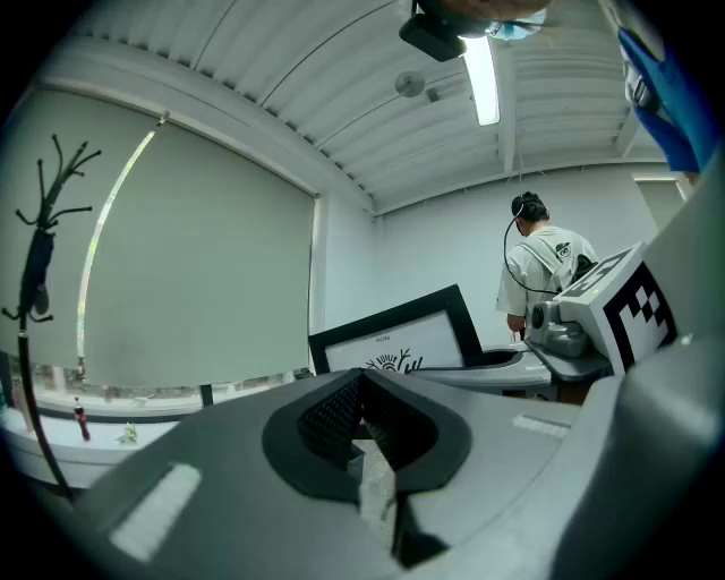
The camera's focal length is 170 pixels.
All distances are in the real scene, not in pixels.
the point at (301,255) / the point at (425,266) distance: 5.1 feet.
the point at (309,272) / the point at (488,182) distance: 8.8 feet.
the point at (442,158) / the point at (334,325) distance: 7.9 feet.
